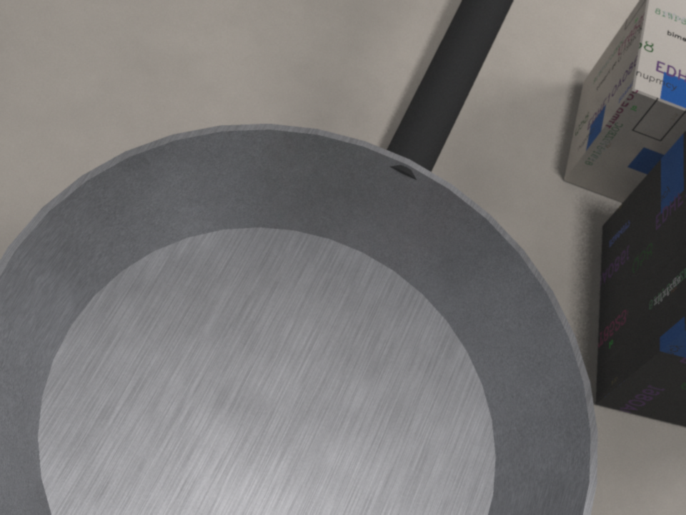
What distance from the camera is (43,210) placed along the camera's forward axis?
0.412 metres

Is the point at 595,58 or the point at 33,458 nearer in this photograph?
the point at 33,458

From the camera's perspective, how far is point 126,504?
408 millimetres

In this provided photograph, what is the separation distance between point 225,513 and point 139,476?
0.117 feet

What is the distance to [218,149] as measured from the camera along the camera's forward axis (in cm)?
45.2

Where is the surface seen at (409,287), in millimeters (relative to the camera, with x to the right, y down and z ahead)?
(30, 13, 482)

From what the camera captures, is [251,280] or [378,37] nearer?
[251,280]

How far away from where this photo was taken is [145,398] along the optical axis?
1.409 ft

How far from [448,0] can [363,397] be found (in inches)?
9.33

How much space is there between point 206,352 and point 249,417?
32mm

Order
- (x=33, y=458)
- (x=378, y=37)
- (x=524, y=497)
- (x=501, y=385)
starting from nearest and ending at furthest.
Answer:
(x=33, y=458), (x=524, y=497), (x=501, y=385), (x=378, y=37)

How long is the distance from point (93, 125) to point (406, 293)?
160mm

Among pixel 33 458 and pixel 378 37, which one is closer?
pixel 33 458

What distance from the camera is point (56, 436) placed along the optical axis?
41.4cm

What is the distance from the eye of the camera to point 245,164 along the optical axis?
460 mm

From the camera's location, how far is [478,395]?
1.523 ft

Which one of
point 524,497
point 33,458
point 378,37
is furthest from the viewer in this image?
point 378,37

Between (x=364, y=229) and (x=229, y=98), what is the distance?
0.313 ft

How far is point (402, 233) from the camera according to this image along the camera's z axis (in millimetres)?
476

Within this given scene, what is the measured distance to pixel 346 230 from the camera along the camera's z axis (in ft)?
1.578

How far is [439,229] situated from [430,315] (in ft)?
0.127

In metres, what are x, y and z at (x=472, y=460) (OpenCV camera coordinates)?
(0.054, 0.084, 0.449)

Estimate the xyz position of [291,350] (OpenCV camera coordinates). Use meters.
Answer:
(-0.022, 0.039, 0.454)
